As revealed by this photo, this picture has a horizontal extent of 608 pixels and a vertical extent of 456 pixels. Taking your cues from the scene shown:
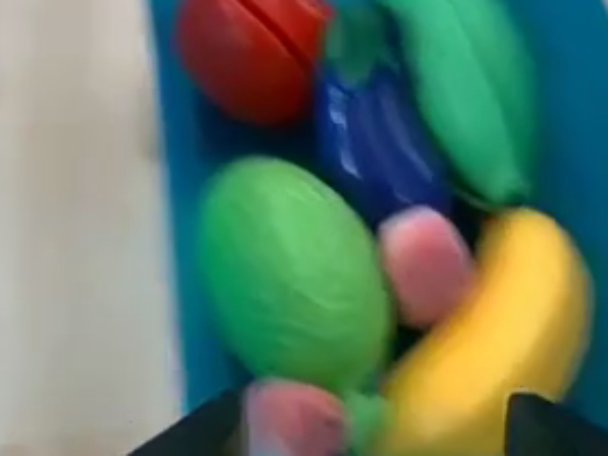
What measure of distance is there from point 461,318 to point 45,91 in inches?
6.77

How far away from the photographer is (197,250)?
0.647 ft

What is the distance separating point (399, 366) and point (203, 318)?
55mm

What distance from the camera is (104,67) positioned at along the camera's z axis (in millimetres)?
275

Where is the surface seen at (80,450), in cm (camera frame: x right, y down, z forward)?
(-6.6, 6.5, 20.5)

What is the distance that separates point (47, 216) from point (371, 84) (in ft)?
0.378

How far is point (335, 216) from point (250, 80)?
5.8cm

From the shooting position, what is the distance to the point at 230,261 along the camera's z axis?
185 millimetres

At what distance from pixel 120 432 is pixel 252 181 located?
0.279ft

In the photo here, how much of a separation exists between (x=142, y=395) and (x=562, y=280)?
12.8 centimetres

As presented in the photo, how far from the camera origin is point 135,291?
232mm

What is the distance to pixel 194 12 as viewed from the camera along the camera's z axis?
223mm

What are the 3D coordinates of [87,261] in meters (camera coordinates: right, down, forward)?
(-0.071, 0.011, 0.234)

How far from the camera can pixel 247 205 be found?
0.189m

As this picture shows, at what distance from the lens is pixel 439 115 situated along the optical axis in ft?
0.710

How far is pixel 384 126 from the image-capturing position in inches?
8.37

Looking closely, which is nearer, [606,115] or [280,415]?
[280,415]

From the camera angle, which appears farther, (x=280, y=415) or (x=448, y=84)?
(x=448, y=84)

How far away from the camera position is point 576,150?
0.222m

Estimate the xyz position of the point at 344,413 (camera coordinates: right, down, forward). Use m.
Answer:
(0.010, 0.044, 0.166)
